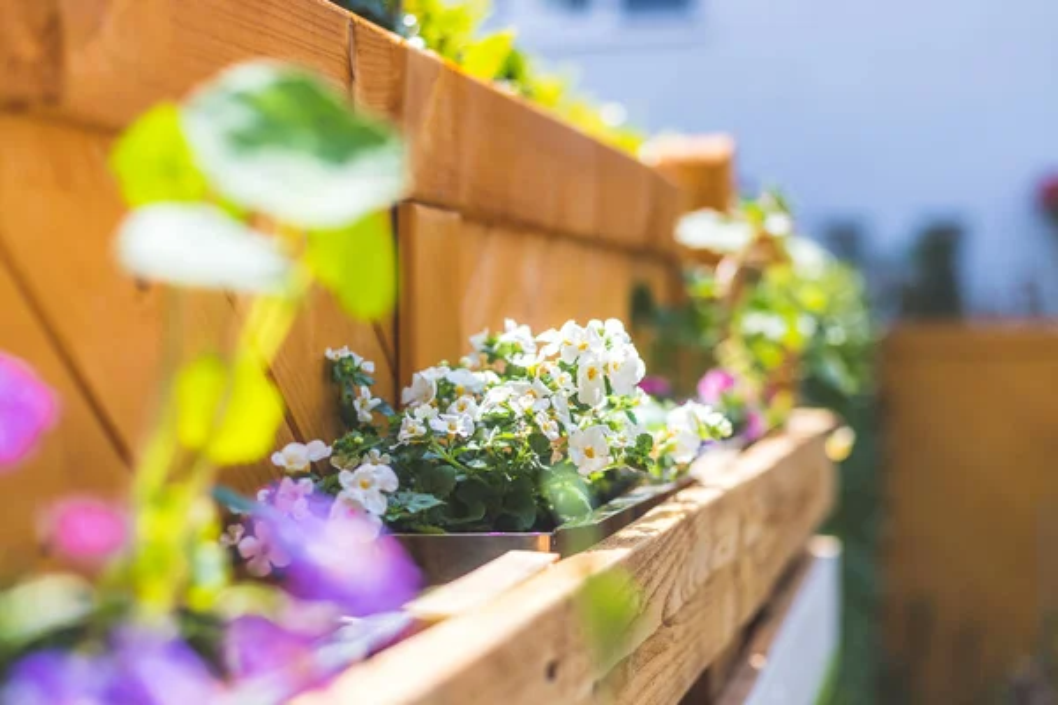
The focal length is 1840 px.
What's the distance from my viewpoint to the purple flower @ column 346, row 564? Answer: 19.6 in
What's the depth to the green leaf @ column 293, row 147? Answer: 16.1 in
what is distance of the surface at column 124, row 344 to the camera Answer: 21.2 in
